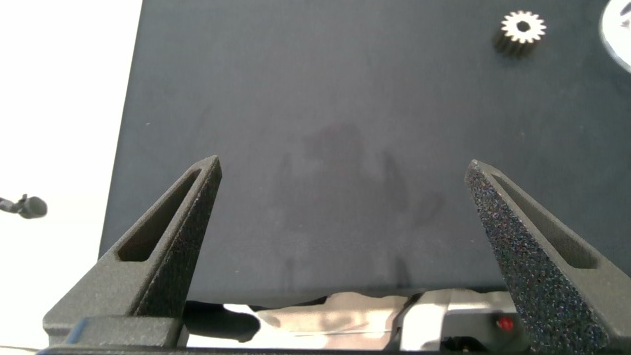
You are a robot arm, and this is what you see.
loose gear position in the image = [521, 30]
